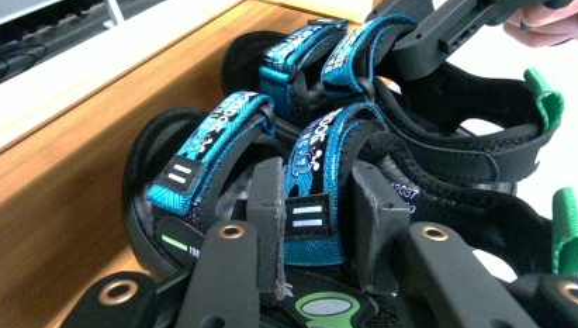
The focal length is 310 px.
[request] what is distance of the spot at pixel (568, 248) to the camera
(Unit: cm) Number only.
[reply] 7
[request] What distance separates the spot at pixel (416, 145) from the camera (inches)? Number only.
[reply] 5
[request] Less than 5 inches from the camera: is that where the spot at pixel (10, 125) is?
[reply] no
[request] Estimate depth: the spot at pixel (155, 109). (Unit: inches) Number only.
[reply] 10
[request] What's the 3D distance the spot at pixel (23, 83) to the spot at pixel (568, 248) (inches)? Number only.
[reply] 15
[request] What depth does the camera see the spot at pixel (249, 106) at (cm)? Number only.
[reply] 14
